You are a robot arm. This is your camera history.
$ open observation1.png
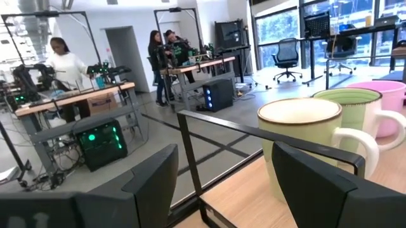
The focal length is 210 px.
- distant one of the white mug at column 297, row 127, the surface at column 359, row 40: The surface at column 359, row 40
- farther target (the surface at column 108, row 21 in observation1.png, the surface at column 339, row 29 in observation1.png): The surface at column 108, row 21 in observation1.png
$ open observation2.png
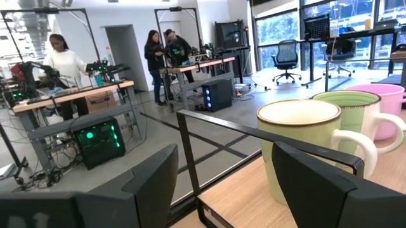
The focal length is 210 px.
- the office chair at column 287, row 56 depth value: 4.62 meters
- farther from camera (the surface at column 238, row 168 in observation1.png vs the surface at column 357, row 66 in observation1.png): The surface at column 357, row 66 in observation1.png
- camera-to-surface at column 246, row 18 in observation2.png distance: 5.07 meters
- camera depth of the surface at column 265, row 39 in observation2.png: 5.16 meters
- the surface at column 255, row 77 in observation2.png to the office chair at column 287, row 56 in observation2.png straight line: 0.94 meters
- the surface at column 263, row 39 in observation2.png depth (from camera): 5.20 meters
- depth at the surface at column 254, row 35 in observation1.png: 5.28 meters
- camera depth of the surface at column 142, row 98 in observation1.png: 5.13 meters
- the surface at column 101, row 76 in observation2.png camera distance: 2.71 meters
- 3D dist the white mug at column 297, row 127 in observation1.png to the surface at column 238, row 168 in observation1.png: 0.21 meters
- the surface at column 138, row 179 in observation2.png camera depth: 0.07 meters
